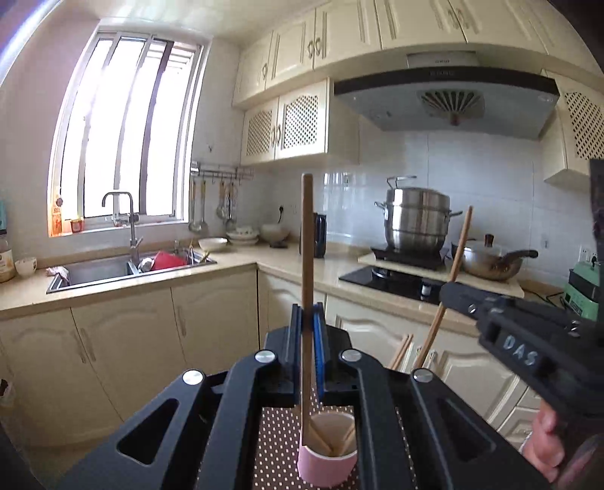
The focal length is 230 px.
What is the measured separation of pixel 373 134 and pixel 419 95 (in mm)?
507

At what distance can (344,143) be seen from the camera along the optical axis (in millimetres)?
1147

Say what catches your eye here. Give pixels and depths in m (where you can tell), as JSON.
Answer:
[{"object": "sink", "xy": [102, 270]}, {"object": "pink cup", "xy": [327, 467]}, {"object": "cream counter", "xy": [125, 287], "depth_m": 0.633}, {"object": "upright wooden chopstick", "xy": [307, 245]}]

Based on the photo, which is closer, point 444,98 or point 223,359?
point 444,98

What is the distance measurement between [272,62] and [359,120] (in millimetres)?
664

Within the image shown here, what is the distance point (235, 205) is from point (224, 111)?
710 millimetres

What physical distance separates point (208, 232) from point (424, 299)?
131.5 cm

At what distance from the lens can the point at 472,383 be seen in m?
0.499

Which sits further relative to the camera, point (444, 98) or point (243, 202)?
point (243, 202)

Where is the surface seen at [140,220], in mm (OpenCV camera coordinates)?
(-1001, -195, 1157)

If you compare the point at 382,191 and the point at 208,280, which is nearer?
the point at 208,280

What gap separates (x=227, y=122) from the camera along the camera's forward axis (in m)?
1.390

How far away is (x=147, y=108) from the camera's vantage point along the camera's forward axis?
3.328ft

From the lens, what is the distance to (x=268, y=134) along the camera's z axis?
1327 mm

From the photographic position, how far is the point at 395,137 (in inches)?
44.00

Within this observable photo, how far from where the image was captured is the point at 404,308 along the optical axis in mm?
645

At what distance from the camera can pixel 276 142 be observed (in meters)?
1.292

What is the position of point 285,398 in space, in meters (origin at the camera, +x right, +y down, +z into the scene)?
(-0.006, 0.049, 0.067)
